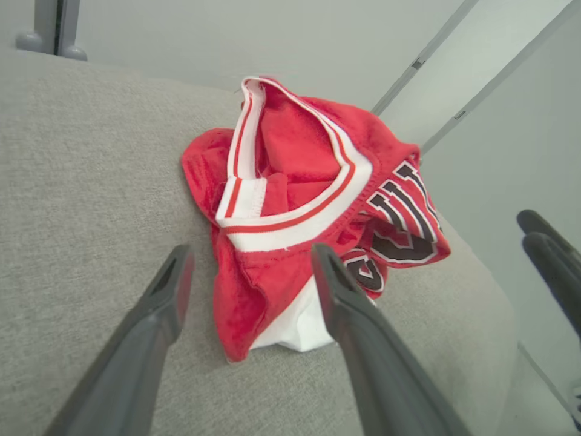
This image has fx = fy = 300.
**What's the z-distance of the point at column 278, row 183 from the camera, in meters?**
Depth: 0.165 meters.

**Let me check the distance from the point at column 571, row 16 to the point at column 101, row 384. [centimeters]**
My estimate is 128.7 centimeters.

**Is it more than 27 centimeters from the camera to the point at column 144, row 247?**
no

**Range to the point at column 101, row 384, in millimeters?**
That's 56 millimeters.

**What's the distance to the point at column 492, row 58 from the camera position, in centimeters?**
About 99.4 centimeters from the camera.

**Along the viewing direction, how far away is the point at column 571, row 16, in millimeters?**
856 millimeters.

